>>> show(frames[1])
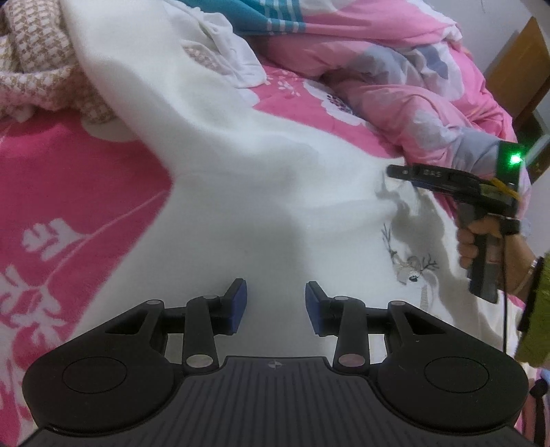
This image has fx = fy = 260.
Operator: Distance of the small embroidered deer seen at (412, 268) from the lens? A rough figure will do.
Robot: I'd estimate 263 millimetres.
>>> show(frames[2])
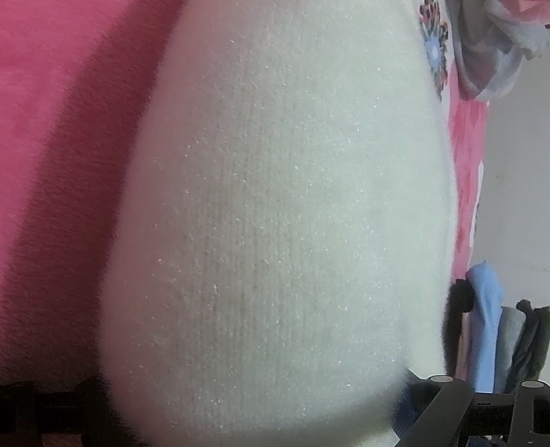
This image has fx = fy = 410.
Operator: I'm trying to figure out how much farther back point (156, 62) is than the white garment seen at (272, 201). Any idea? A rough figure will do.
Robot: Point (156, 62) is 28 millimetres farther back.
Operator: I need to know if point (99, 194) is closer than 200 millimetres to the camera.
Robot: Yes.
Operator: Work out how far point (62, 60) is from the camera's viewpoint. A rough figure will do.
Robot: Close to 92 millimetres.
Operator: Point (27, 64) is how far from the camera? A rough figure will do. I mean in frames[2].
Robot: The camera is 84 millimetres from point (27, 64).
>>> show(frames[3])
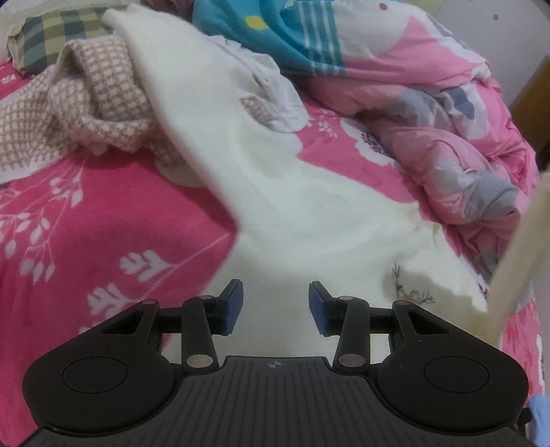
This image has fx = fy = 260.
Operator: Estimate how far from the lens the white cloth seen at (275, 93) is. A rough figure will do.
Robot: Its depth is about 408 millimetres.
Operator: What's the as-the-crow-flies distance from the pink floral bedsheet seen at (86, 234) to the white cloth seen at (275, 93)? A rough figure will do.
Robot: Around 364 millimetres.
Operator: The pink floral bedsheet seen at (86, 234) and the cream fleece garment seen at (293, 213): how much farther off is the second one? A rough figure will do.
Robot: 98 millimetres.
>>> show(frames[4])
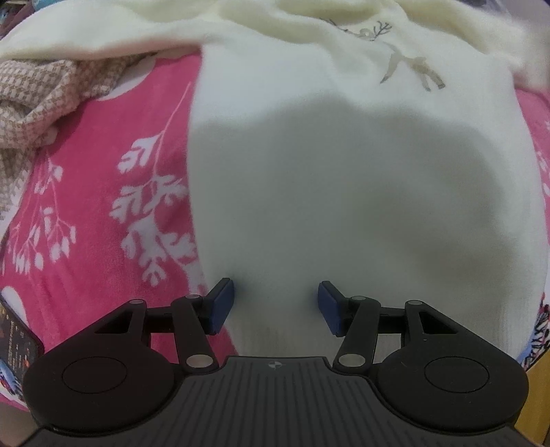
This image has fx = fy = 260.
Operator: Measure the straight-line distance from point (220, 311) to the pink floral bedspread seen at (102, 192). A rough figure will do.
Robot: Best guess: 169 millimetres.
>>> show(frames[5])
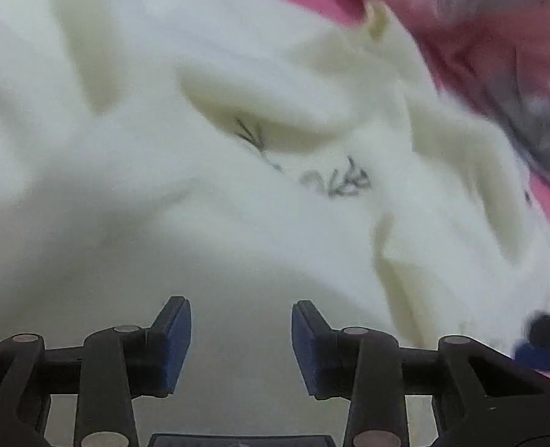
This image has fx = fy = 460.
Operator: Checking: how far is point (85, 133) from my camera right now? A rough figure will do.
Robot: Roughly 207 millimetres from the viewpoint.
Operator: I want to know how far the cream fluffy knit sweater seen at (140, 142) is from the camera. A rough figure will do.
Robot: I'd estimate 215 millimetres.
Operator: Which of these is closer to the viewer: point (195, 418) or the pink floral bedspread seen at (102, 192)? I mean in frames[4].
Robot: Point (195, 418) is closer to the camera.
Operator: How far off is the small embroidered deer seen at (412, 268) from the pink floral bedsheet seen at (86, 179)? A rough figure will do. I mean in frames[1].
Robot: About 331 millimetres, straight-line.
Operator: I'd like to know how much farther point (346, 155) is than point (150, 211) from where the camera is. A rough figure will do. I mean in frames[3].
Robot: I'd say 233 millimetres.
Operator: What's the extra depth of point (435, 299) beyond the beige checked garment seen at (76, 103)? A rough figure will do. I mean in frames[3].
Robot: The gap is 131 millimetres.
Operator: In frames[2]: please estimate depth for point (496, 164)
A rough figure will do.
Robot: Maybe 1610 millimetres.
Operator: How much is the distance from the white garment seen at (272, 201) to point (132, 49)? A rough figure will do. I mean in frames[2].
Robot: Best guess: 64 millimetres.
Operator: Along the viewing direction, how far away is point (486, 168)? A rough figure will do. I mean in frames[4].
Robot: Somewhere near 182 millimetres.
